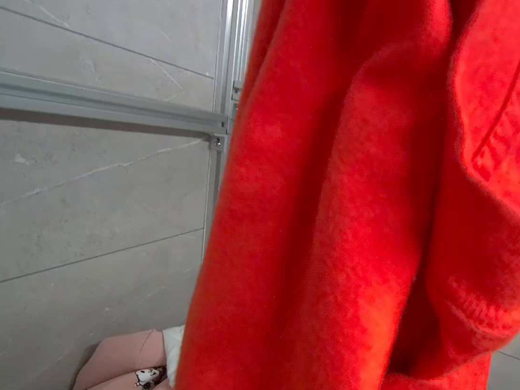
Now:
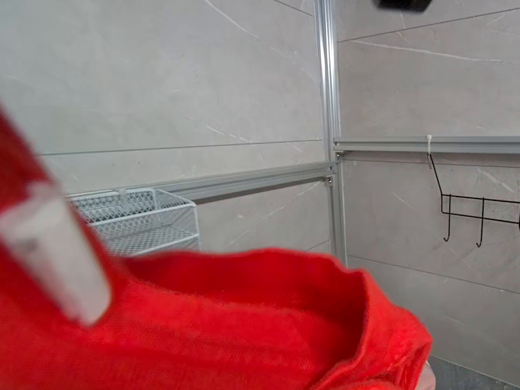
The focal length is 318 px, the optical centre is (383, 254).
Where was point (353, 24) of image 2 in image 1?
out of view
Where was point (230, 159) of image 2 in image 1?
[10, 42]
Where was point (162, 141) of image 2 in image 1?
out of view
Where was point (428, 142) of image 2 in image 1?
hidden
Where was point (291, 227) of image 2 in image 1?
[140, 198]
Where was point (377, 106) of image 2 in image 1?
hidden
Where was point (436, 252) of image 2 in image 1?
hidden
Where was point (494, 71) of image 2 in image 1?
hidden
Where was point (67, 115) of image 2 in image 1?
out of view
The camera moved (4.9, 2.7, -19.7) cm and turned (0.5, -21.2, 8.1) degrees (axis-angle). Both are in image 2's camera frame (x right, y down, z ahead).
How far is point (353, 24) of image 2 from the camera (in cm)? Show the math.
Same point in image 1: out of view, so can't triangulate
Depth ≈ 72.6 cm
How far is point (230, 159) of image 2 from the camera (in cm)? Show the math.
Same point in image 1: (10, 42)
Lens distortion: small, but non-square pixels can throw off triangulation
Depth ≈ 63.2 cm
